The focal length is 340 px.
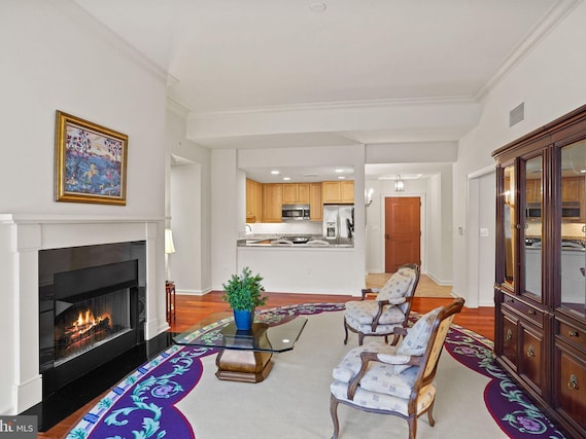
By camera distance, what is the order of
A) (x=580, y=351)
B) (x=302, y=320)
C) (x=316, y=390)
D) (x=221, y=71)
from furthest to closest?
(x=221, y=71)
(x=302, y=320)
(x=316, y=390)
(x=580, y=351)

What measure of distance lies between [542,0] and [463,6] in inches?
21.6

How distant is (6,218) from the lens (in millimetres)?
2223

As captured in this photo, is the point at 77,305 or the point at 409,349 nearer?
the point at 409,349

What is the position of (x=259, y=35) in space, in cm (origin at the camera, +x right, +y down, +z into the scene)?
(-31, -170, 318)

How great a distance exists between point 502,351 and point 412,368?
150cm

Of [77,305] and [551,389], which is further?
[77,305]

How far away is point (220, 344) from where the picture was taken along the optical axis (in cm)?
267

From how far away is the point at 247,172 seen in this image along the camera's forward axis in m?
7.14

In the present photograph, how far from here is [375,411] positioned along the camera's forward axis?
202 cm

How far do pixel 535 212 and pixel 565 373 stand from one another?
3.62 feet

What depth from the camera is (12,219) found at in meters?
2.24

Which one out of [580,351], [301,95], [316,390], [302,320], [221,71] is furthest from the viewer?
[301,95]

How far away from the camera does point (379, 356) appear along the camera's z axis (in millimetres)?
2021

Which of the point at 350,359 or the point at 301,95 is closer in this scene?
the point at 350,359

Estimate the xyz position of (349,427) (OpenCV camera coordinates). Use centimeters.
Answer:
(37, 135, 224)

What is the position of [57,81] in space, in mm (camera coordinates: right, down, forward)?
(-1809, -1059, 2657)

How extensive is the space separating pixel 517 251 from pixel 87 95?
3.82 meters

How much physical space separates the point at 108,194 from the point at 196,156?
9.27 ft

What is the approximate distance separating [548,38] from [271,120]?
11.3 feet

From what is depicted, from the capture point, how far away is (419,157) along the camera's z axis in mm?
6018

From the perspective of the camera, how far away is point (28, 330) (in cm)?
242

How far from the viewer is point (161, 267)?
4.04 m
